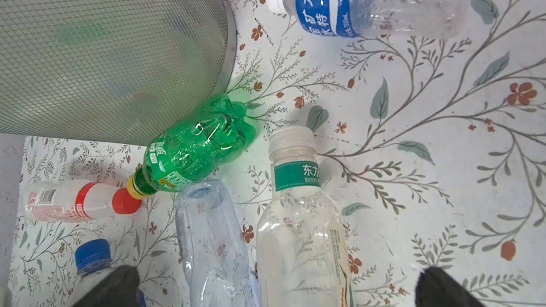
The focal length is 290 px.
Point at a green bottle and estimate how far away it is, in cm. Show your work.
Location: (211, 138)
Edges: (171, 127), (207, 175)
Size in the image = √((207 - 171)² + (175 - 127)²) = 60 px
Actual size ≈ 5.7 cm
Distance from the camera = focal length × actual size / size in the image = 290 × 5.7 / 60 = 27.6 cm
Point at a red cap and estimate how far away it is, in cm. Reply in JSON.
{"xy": [124, 203], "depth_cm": 36.4}
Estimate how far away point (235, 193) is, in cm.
30.8
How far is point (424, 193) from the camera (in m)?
0.21
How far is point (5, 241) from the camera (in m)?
0.62
